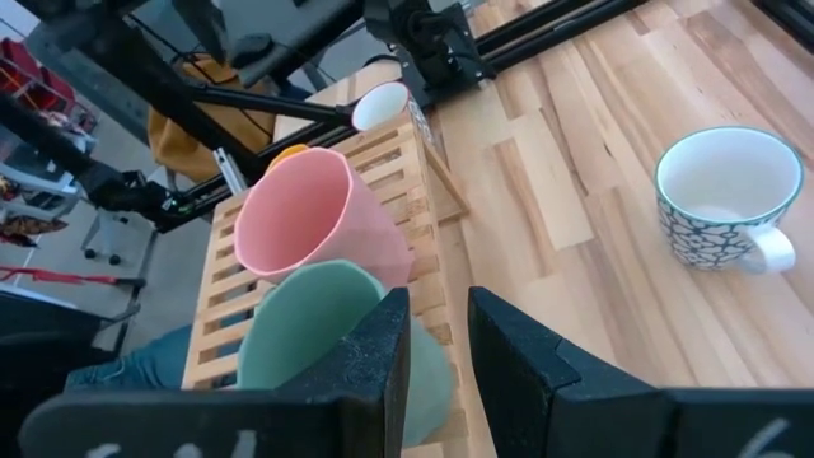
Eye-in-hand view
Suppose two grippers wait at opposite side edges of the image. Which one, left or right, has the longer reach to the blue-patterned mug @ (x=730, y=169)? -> left
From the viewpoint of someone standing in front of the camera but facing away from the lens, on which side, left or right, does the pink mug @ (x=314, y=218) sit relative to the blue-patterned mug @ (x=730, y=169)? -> left
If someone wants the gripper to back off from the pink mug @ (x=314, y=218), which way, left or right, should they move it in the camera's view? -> right
